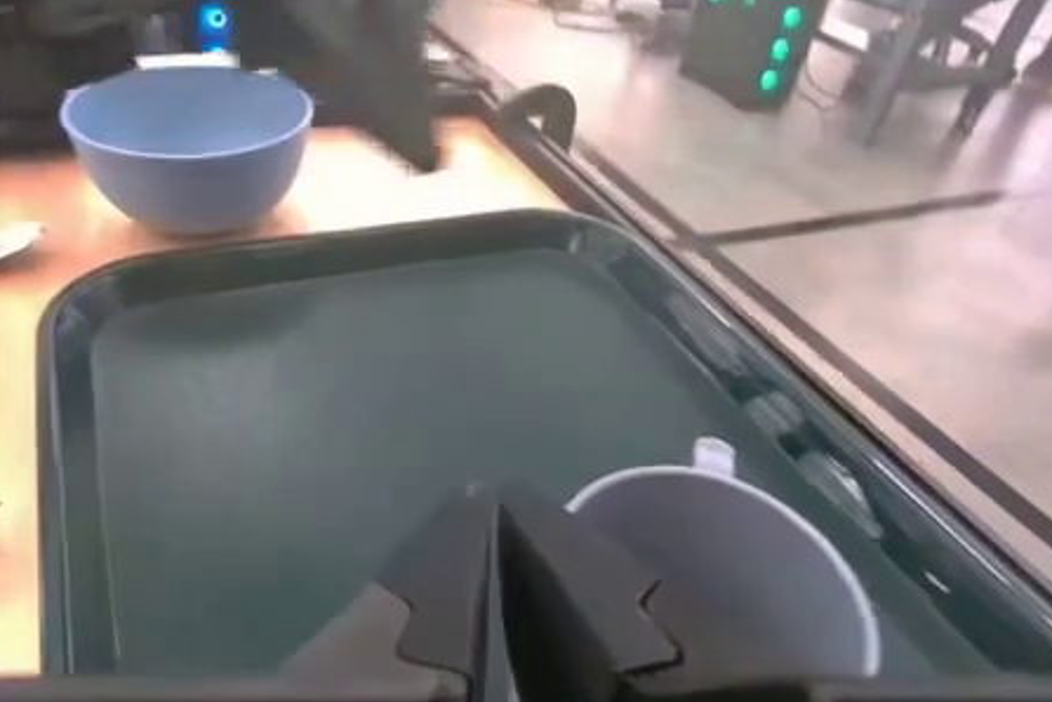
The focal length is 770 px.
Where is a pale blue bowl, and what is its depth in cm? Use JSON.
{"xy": [189, 133], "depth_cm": 53.4}
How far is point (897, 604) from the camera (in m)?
0.311
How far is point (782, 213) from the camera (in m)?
2.515
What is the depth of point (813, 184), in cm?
269.5
